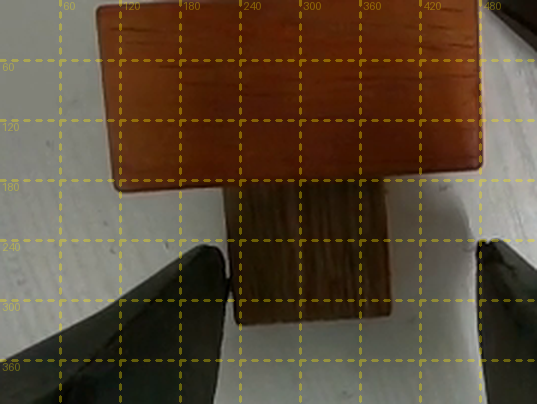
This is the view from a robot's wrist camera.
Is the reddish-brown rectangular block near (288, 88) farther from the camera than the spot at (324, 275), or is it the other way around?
The spot at (324, 275).

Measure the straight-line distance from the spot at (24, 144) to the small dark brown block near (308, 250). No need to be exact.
6 cm.

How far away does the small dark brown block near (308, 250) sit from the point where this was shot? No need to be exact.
14 cm.

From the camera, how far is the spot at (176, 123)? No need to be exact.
12 cm.

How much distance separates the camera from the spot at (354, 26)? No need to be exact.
12 cm.

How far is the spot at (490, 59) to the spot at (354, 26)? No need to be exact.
4 cm.

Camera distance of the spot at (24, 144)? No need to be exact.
16 cm.

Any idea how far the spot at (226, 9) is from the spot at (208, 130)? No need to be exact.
2 cm.

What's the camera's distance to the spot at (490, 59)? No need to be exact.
14 cm.

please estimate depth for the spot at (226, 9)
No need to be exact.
12 cm.

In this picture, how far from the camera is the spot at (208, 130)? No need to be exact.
12 cm.

